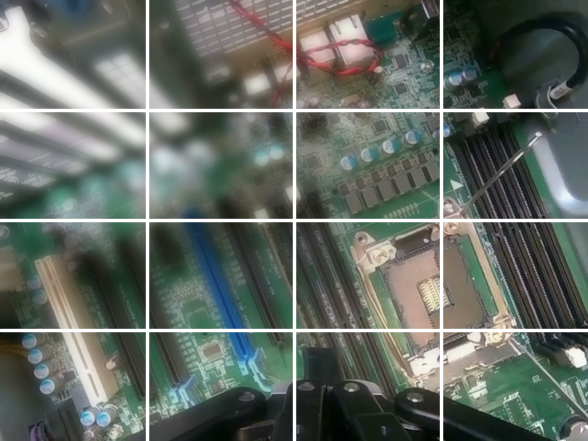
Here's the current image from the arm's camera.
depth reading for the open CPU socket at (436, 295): 21.8 cm
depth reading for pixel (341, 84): 21.8 cm
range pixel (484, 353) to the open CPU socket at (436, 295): 4.1 cm
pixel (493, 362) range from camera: 20.2 cm
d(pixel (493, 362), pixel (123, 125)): 23.4 cm
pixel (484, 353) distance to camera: 20.8 cm
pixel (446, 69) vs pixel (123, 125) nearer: pixel (123, 125)
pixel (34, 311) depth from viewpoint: 20.8 cm
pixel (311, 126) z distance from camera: 20.9 cm
